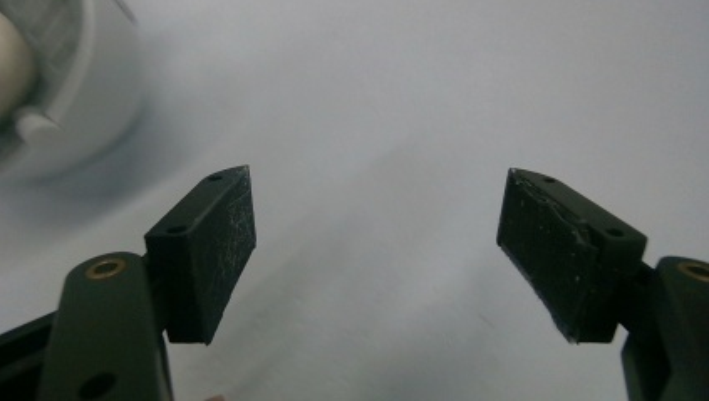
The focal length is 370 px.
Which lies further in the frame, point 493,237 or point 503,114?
point 503,114

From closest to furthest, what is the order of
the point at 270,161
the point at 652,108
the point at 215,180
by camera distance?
the point at 215,180 → the point at 270,161 → the point at 652,108

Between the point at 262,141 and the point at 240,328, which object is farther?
the point at 262,141

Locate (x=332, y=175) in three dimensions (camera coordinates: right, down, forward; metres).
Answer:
(-0.010, -0.011, 0.161)

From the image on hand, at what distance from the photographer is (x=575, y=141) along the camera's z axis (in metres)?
0.18

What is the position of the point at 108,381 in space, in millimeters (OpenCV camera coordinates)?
(-35, 26, 51)

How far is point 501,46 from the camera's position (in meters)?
0.19

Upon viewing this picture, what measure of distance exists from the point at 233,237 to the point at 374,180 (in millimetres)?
80

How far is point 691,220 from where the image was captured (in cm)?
16.6

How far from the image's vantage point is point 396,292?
14.6cm

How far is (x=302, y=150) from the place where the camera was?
164 mm

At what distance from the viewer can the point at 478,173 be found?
166 mm

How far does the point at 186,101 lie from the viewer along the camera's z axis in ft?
0.55

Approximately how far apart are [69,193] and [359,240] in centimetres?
12.3

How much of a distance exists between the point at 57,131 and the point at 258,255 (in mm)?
79

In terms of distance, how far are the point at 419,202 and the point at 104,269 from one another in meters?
0.12

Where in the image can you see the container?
(56,91)

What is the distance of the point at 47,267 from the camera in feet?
0.46
